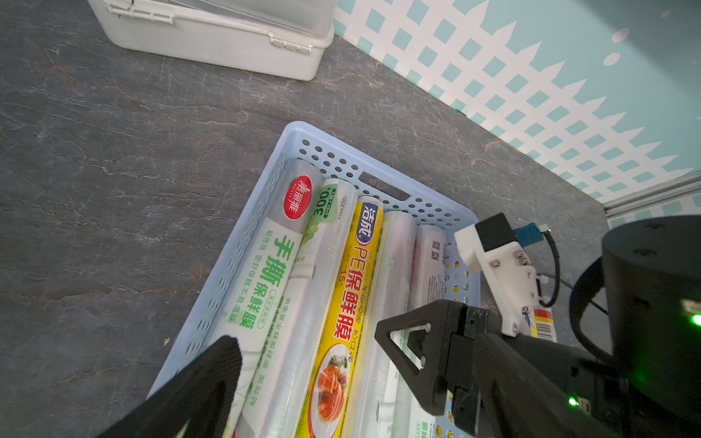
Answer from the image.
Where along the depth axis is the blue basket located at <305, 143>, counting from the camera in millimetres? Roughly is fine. Roughly 268 mm
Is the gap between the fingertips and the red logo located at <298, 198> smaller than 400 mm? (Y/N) Y
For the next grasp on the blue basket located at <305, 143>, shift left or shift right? Left
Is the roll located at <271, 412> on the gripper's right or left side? Left
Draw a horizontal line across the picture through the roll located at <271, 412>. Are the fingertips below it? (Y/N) N
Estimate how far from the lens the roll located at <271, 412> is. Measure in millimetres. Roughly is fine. Roughly 193 mm
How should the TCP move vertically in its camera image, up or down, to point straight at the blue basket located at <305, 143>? Up
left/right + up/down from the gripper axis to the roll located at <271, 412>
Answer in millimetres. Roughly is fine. 65 mm left / 132 mm down
